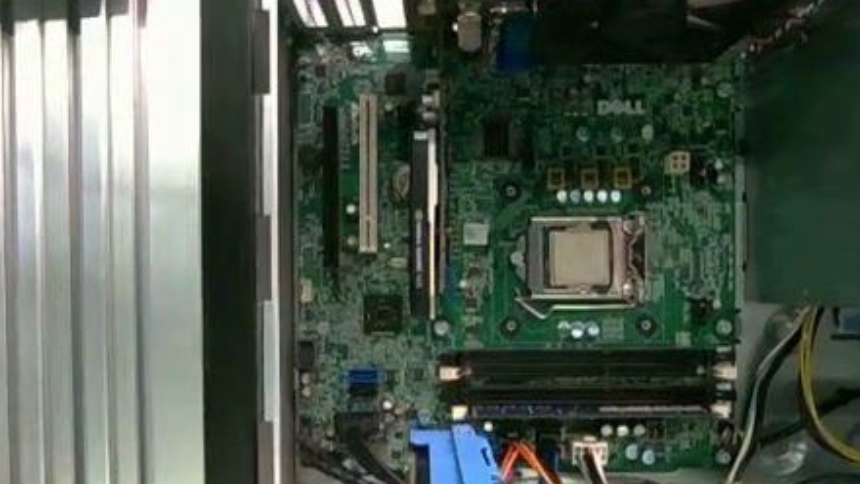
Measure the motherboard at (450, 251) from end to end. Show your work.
Actual size ≈ 24.4 cm
Edges: (296, 246), (736, 263)
Size in pixels = √((736 − 296)² + (263 − 246)²) = 440 px
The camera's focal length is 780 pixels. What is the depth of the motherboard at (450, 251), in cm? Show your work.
Distance from the camera = focal length × actual size / size in pixels = 780 × 24.4 / 440 = 43.3 cm
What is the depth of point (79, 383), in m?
0.461
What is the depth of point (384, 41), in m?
0.431
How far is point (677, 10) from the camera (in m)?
0.306
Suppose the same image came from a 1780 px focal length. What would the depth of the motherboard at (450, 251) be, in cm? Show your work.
Distance from the camera = focal length × actual size / size in pixels = 1780 × 24.4 / 440 = 98.7 cm
